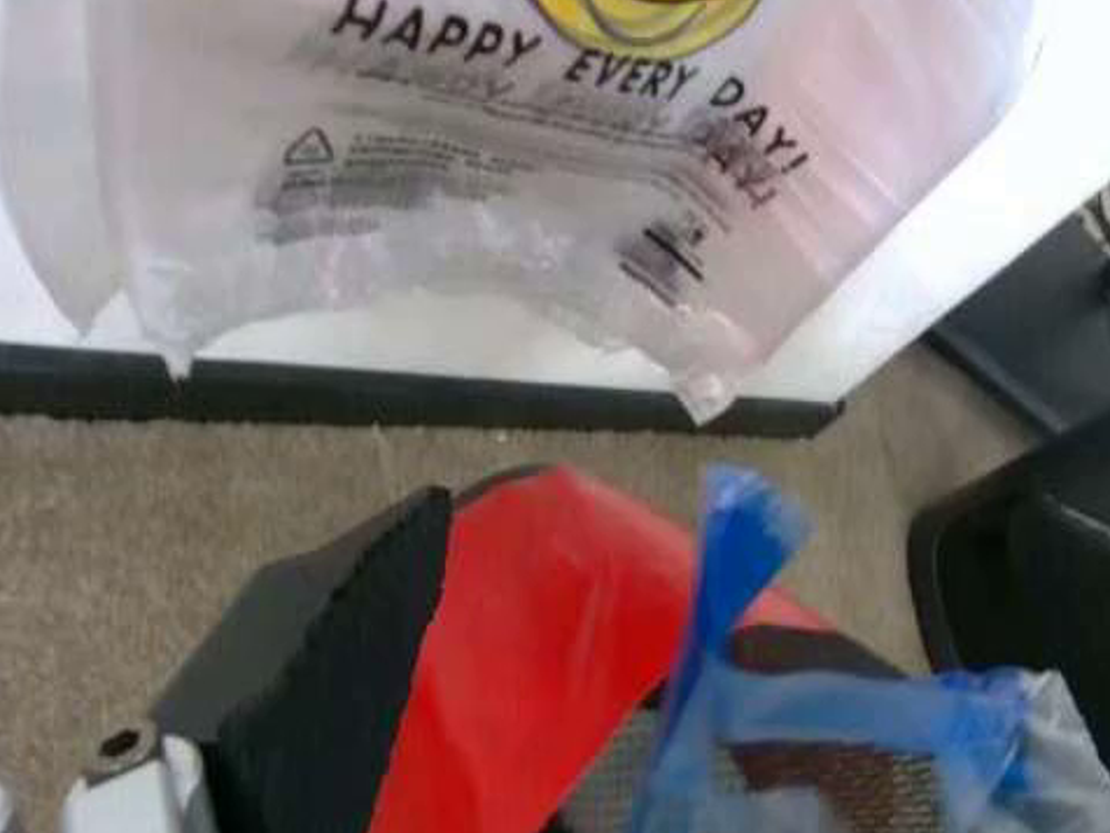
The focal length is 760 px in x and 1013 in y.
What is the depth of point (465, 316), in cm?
48.9
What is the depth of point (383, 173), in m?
0.315
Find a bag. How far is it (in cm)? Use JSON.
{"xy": [656, 150], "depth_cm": 35.7}
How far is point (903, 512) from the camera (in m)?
0.944
